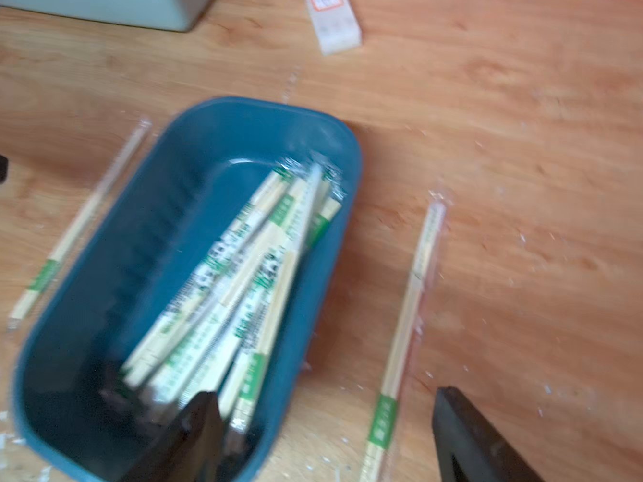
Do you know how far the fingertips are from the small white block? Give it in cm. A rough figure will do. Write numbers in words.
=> forty centimetres
